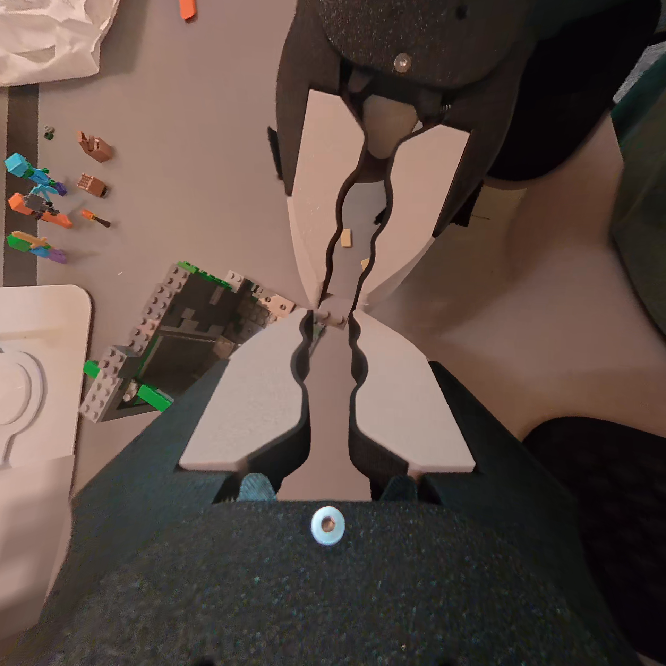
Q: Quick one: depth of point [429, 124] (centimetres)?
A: 11.8 centimetres
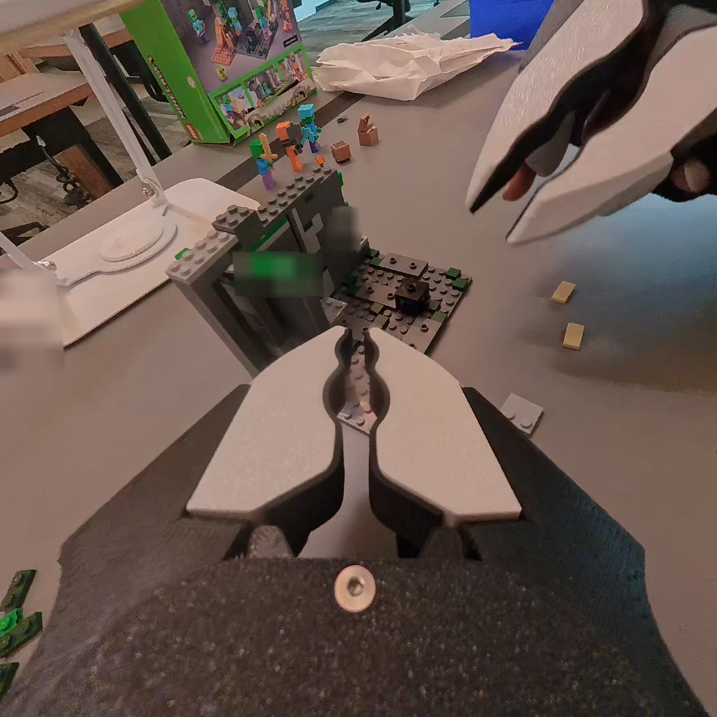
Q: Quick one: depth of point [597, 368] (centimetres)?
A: 17.6 centimetres
